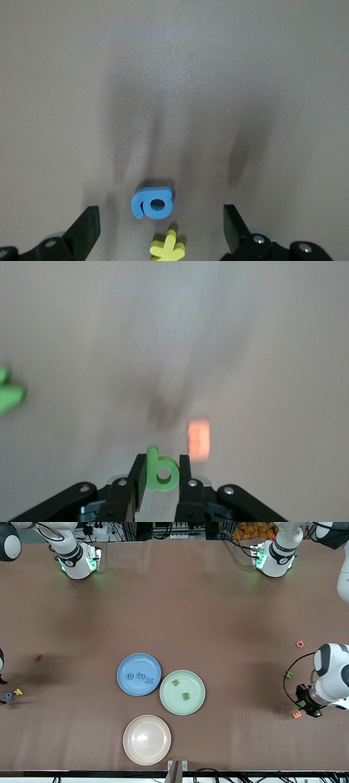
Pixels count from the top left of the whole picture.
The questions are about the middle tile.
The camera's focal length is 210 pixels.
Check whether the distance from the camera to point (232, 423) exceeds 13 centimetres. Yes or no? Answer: Yes
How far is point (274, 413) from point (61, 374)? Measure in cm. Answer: 20.4 centimetres
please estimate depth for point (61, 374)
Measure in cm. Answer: 18.5 centimetres
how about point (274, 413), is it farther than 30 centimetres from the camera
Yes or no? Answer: No
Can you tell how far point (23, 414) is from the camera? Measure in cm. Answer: 18.6 centimetres
